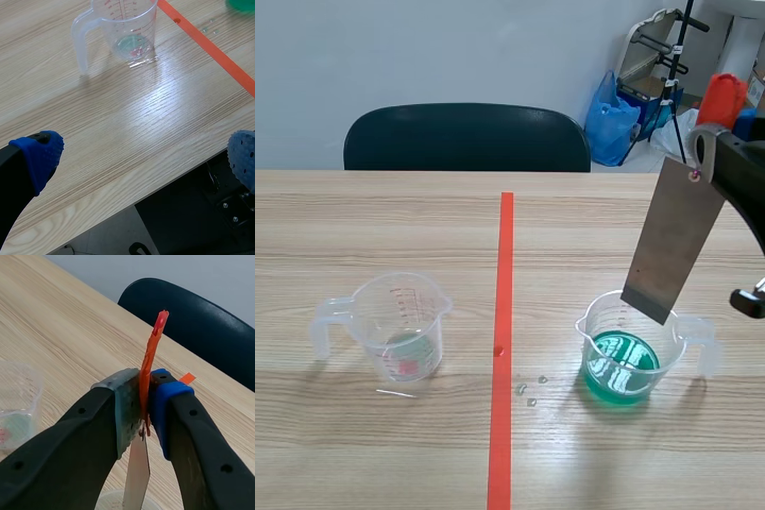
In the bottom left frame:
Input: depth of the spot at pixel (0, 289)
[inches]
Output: roughly 27.1 in
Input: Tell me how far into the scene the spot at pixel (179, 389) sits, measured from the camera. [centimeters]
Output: roughly 9.8 cm
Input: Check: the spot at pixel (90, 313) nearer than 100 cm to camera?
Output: yep
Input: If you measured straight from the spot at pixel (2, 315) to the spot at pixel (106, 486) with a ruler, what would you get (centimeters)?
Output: roughly 43.2 cm
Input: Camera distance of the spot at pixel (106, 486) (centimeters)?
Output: roughly 37.7 cm
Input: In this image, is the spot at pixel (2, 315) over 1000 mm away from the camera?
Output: nope
